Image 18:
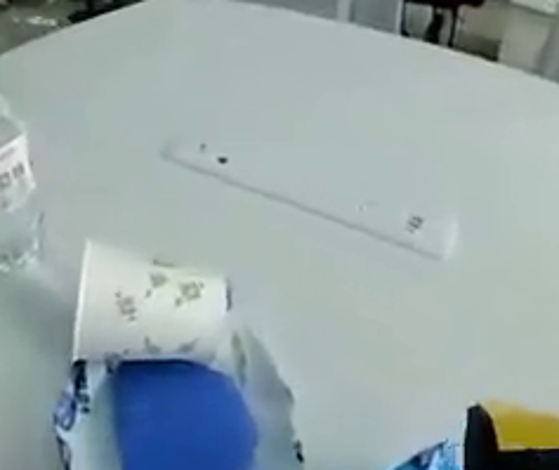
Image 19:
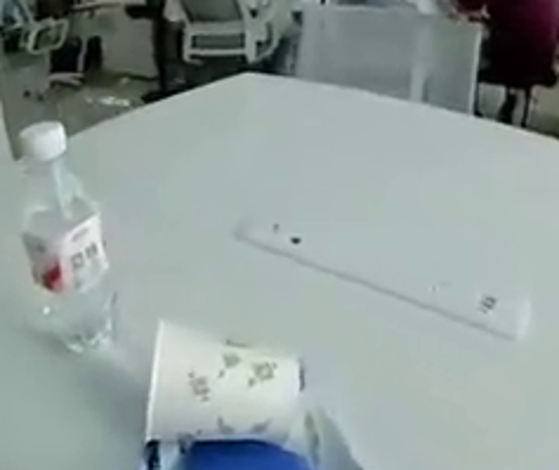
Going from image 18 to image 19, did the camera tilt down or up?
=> up
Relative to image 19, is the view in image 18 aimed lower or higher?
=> lower
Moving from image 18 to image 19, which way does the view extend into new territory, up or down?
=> up
